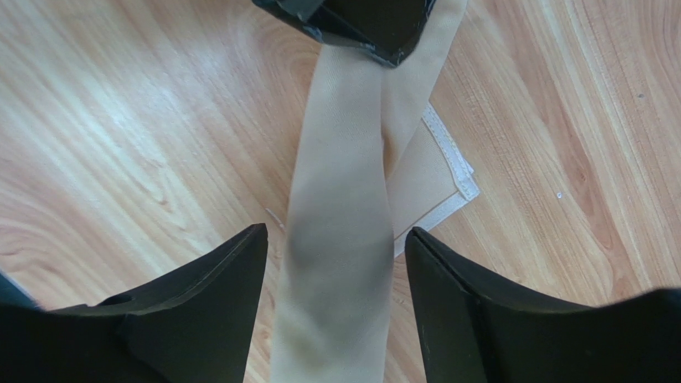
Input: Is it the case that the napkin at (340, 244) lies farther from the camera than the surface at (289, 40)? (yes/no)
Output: No
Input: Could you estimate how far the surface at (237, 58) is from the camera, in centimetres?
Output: About 15.5 centimetres
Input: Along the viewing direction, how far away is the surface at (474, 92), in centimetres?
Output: About 17.5 centimetres
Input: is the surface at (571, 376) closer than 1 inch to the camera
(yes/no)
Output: No
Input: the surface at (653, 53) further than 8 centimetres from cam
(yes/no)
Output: Yes
